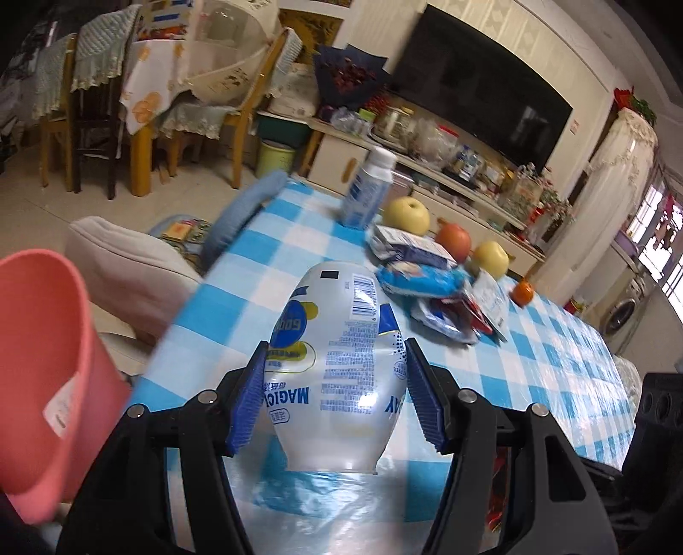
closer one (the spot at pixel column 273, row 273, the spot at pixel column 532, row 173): The spot at pixel column 273, row 273.
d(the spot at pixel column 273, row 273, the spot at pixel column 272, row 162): 1.3 m.
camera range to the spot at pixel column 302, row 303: 0.1 m.
